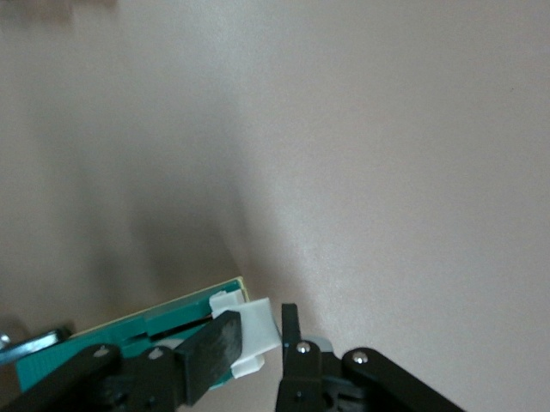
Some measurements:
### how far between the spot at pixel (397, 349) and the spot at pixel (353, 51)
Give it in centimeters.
around 19.9 cm

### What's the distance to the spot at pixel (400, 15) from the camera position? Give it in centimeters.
around 23.3 cm

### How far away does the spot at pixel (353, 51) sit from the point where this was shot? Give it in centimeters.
around 22.7 cm

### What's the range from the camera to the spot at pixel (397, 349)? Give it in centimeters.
around 20.6 cm

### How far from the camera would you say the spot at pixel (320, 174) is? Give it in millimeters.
around 216 mm

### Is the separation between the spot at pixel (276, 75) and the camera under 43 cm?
yes

